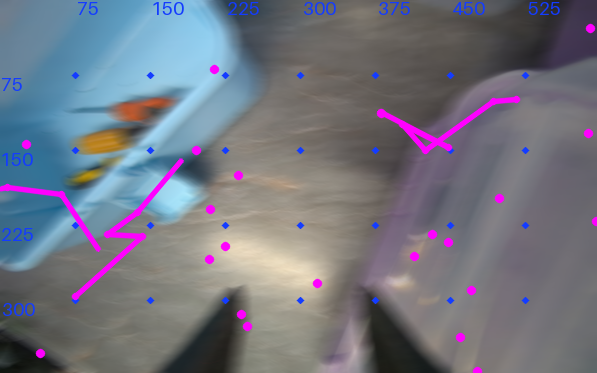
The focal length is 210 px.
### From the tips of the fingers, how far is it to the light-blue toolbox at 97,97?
The fingertips are 297mm from the light-blue toolbox at 97,97.

